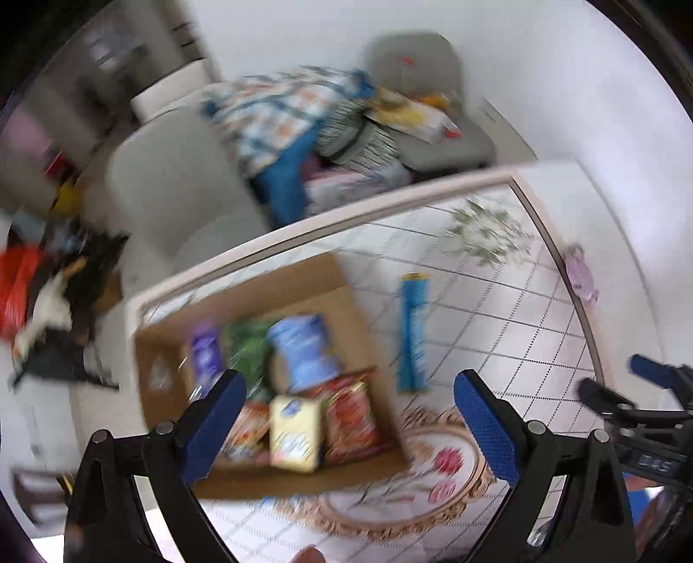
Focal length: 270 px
- From the camera, how far is pixel (143, 283) (millimetres)? Roughly is fine.
= 1298
- Which lies at a shorter distance from the camera: pixel (225, 403) or pixel (353, 271)?
= pixel (225, 403)
- Give me the range from the camera to pixel (243, 192). Give it in millimetres. Roughly is fine.
= 729
